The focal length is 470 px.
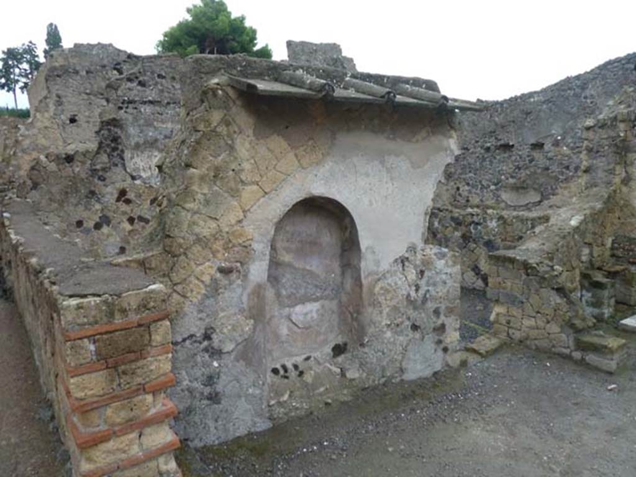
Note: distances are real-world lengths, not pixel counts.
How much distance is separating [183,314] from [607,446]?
11.9 feet

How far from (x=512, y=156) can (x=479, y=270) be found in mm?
5397

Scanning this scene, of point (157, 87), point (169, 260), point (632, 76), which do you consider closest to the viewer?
point (169, 260)

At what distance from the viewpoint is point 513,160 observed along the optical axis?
1330 cm

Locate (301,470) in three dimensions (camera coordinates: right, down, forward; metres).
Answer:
(-0.12, 1.69, 3.40)

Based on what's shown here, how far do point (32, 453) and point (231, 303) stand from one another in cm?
151

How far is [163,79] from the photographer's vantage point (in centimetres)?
921

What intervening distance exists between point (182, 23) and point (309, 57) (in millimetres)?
12437

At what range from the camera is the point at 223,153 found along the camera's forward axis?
10.9 ft

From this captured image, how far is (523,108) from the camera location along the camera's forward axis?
13328mm

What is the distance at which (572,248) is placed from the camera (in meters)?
7.00

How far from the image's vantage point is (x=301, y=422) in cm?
390

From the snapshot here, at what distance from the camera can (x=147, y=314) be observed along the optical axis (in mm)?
2332

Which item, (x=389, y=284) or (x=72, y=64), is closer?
(x=389, y=284)

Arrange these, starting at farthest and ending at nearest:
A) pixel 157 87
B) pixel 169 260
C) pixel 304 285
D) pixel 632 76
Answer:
pixel 632 76, pixel 157 87, pixel 304 285, pixel 169 260

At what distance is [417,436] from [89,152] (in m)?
6.62

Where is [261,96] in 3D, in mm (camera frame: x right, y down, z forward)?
(-407, -1029, 3369)

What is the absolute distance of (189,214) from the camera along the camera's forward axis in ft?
10.7

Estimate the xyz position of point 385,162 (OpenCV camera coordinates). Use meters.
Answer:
(0.60, -0.68, 4.16)

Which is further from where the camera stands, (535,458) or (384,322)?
(384,322)

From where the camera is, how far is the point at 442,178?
4.73m

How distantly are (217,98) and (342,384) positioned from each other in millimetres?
2651

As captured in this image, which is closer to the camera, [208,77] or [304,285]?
[208,77]
